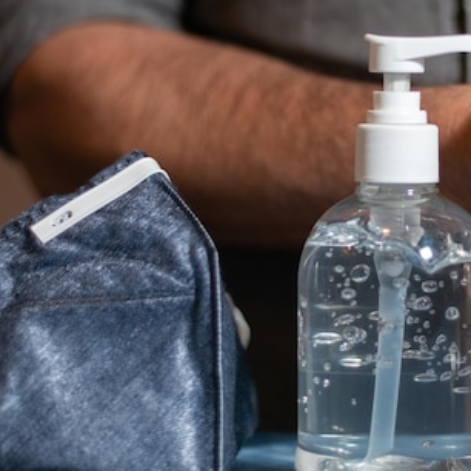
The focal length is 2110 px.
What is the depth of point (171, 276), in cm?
75.5
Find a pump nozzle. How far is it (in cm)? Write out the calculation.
Position in the image: (400, 110)
Opposite edges: (382, 182), (425, 37)
Apparent size = sqrt((425 - 382)^2 + (182 - 37)^2) = 151 px
Real size: about 5.4 cm
Distance from the camera = focal length * real size / apparent size = 2110 * 5.4 / 151 = 75.5 cm
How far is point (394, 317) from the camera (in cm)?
77.2
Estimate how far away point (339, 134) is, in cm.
92.8
